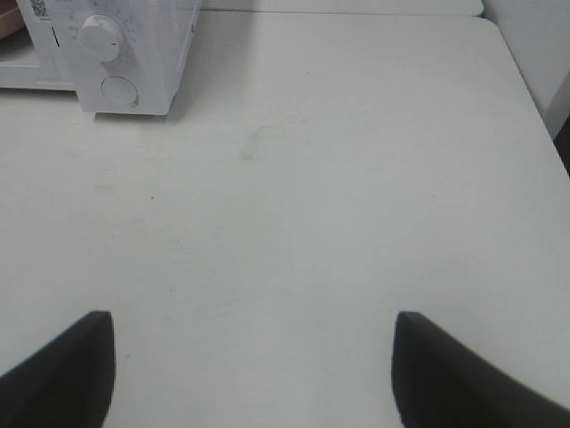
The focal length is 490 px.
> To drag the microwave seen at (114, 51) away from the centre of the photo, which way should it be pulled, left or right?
left
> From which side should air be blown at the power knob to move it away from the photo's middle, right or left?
right
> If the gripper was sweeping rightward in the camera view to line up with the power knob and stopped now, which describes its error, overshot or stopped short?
overshot
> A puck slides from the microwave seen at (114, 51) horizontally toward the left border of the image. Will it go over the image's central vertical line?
no
